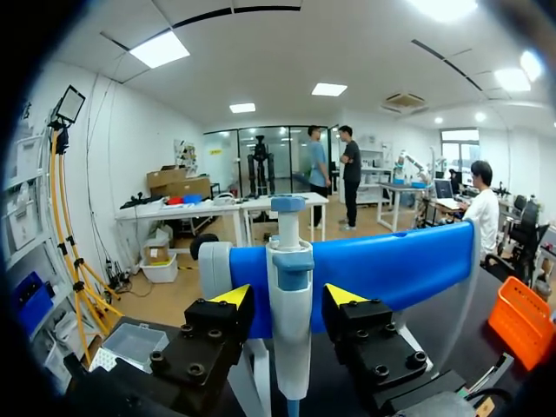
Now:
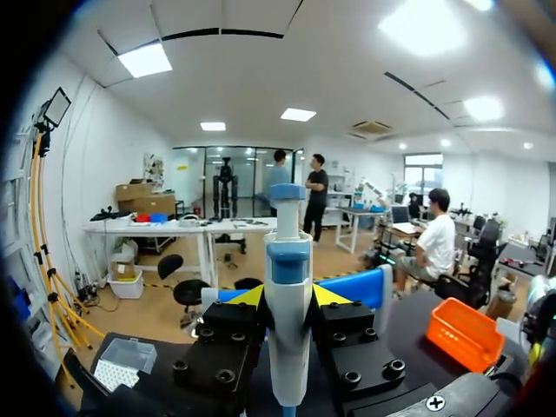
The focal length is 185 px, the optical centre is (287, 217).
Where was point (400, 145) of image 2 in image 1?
[435, 119]
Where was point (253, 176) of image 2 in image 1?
[289, 156]
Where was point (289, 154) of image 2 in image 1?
[324, 131]
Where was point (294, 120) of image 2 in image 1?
[326, 95]
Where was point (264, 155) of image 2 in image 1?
[298, 134]
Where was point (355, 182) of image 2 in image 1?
[394, 157]
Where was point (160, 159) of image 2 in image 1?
[191, 145]
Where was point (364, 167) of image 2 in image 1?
[401, 142]
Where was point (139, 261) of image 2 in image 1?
[175, 245]
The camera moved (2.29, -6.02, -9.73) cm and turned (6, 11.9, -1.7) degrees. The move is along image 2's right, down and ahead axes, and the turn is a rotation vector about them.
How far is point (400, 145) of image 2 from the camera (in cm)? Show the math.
In image 1: (435, 119)
Lens distortion: too large to triangulate
Depth ≈ 422.7 cm
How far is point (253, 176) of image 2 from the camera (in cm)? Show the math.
In image 1: (289, 156)
Lens distortion: small
Corrected for the turn = (289, 156) rotated by (-6, -11.9, 1.7) degrees = (252, 176)
Disparity in x = 252 − 253 = -1 px, too small to triangulate
Depth ≈ 569.5 cm
